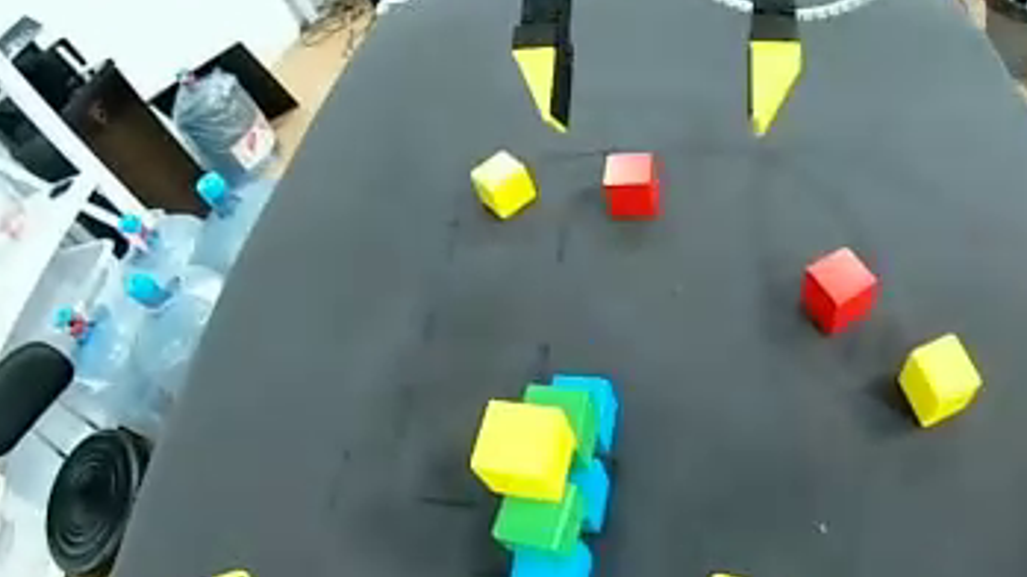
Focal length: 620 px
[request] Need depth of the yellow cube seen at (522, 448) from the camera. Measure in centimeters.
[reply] 23.8
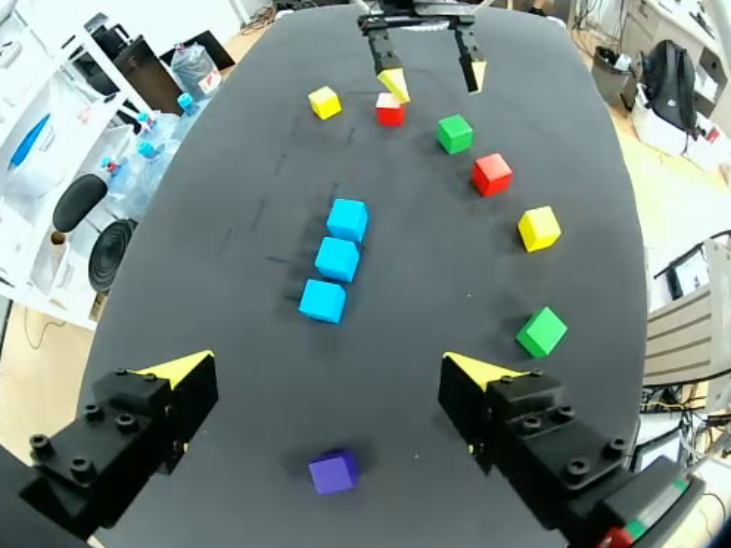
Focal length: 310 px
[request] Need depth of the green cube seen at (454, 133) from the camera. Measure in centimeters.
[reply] 30.5
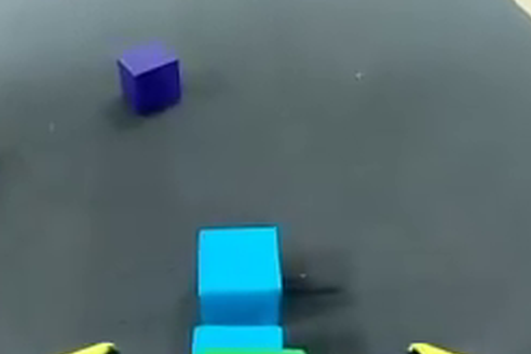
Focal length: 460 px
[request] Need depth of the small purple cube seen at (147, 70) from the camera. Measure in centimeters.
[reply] 25.4
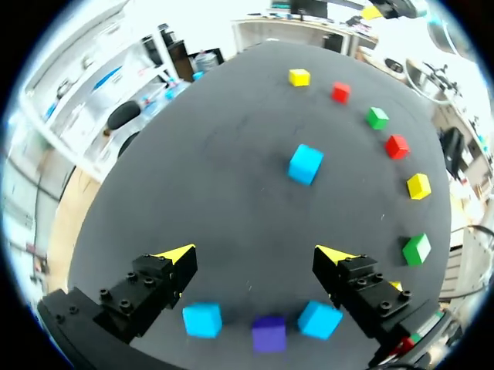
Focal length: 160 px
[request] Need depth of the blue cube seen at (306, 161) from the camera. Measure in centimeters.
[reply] 17.2
